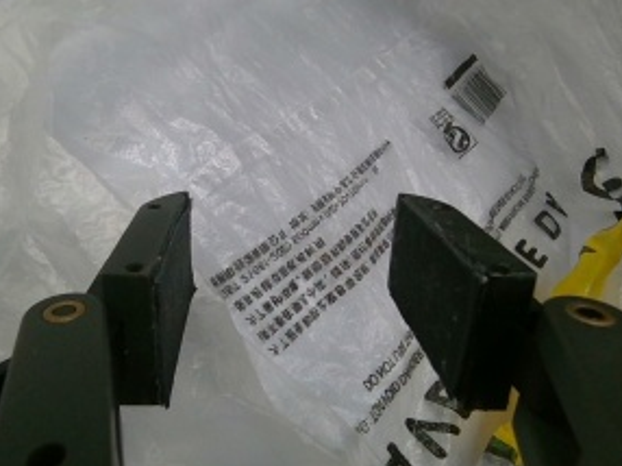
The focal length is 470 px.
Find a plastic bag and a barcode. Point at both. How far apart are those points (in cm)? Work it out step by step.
Plastic bag: at (20, 96), depth ≈ 13.7 cm
Barcode: at (477, 92), depth ≈ 22.2 cm
Difference in the image plane ≈ 17.8 cm
Depth difference = 22.2 - 13.7 = 8.5 cm
Total distance = sqrt(difference in the image plane^2 + depth difference^2) = sqrt(17.8^2 + 8.5^2) = 19.7 cm
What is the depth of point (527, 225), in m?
0.199
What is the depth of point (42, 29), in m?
0.150
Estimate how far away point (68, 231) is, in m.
0.126
